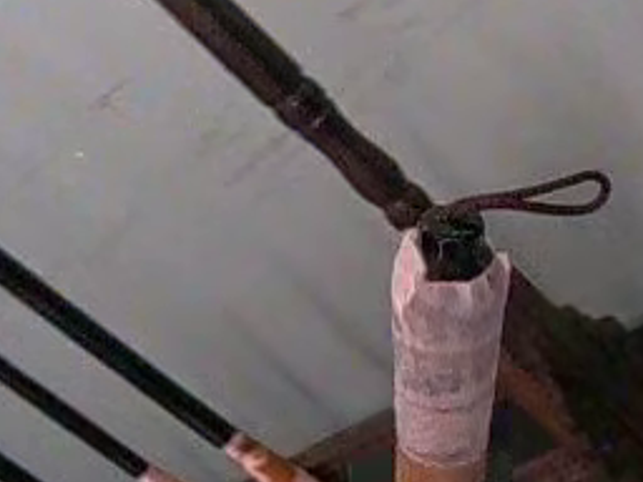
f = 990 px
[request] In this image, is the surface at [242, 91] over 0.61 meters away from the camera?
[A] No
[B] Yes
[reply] [A]
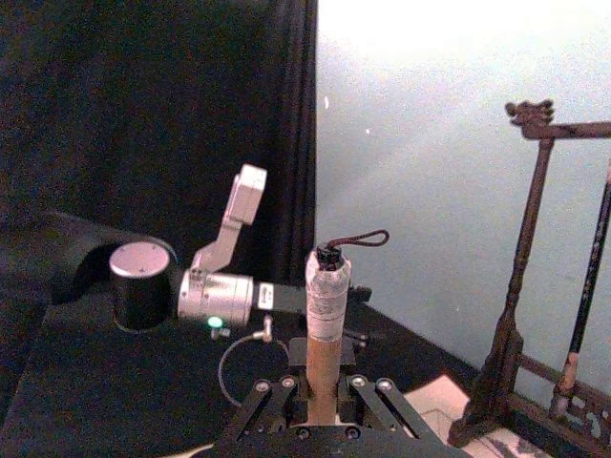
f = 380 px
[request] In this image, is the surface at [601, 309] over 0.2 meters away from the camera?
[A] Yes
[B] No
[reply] [A]
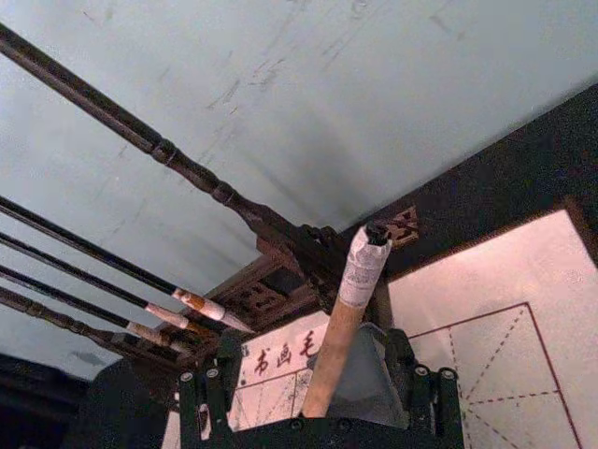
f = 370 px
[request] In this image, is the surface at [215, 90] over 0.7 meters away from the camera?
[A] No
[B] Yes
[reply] [A]
